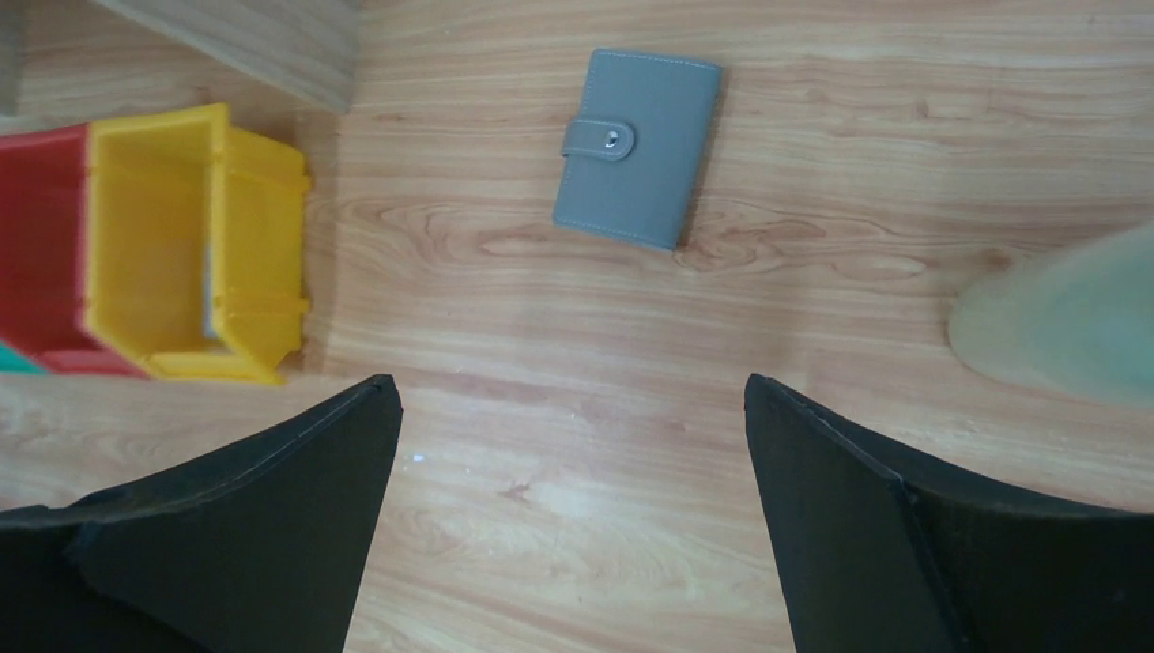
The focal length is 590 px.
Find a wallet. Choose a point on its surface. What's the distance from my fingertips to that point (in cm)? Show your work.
Where the fingertips would meet: at (547, 394), depth ≈ 14.9 cm
Wallet: at (638, 128), depth ≈ 32.5 cm
Ahead = object depth − fingertip depth = 32.5 − 14.9 = 17.6 cm
Right of the fingertips ≈ 4.4 cm
Down from the fingertips ≈ -12.7 cm
Distance = √(ahead² + right² + down²) = √(17.6² + 4.4² + (-12.7)²) = 22.1 cm
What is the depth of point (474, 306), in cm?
38.2
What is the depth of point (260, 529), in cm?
8.4
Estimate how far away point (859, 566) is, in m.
0.089
